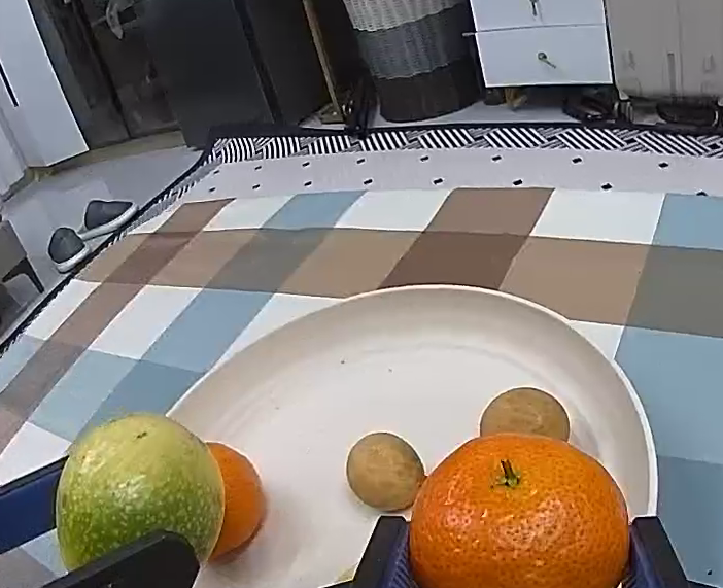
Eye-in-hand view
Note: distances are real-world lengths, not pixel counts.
Prompt: What distance is there between point (x=434, y=34) and point (x=504, y=475)? A rough figure will do.
Response: 2.0 metres.

Prompt: Give the depth of point (x=504, y=475) relative to the camera. A rough figure will do.
Response: 0.1 metres.

Prompt: point (x=538, y=319) further from lens than point (x=434, y=34)
Response: No.

